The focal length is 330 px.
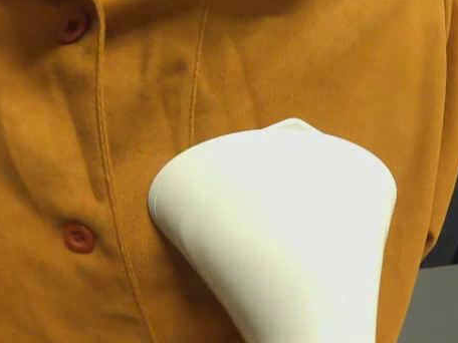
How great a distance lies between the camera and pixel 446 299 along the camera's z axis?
28.3 cm

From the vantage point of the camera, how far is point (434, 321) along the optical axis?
0.252 m

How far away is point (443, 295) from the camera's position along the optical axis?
0.956 ft

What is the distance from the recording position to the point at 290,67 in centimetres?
13.0

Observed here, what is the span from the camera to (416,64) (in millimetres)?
141

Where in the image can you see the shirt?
(6,154)

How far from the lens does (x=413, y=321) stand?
25.8cm

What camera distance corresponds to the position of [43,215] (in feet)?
0.418

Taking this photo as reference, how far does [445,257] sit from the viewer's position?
861 millimetres
